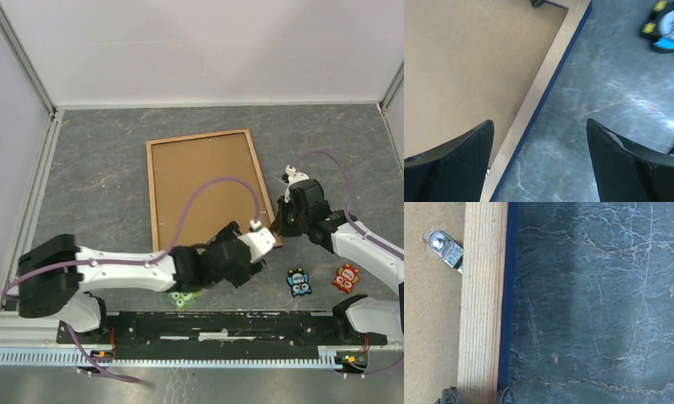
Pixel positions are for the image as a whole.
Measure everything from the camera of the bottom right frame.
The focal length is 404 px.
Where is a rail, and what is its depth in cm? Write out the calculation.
Position in the image: (486, 240)
Opposite edges: (459, 337), (500, 340)
Apparent size = sqrt((500 - 459)^2 + (340 - 337)^2) = 41 px
True size: about 1.5 cm
Depth = focal length * true size / apparent size = 404 * 1.5 / 41 = 14.8 cm
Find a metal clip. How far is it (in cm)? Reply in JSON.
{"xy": [444, 248], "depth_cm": 16.9}
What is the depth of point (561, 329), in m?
0.184
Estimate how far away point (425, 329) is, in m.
0.179
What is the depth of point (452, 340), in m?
0.176
